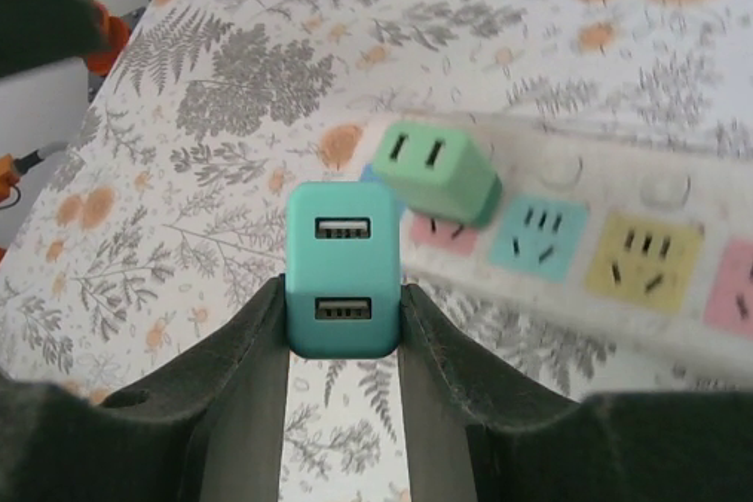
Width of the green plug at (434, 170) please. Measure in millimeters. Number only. 56
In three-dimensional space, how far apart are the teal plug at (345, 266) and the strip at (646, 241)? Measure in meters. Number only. 0.147
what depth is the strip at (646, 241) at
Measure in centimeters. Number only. 22.2
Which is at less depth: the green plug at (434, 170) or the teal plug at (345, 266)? teal plug
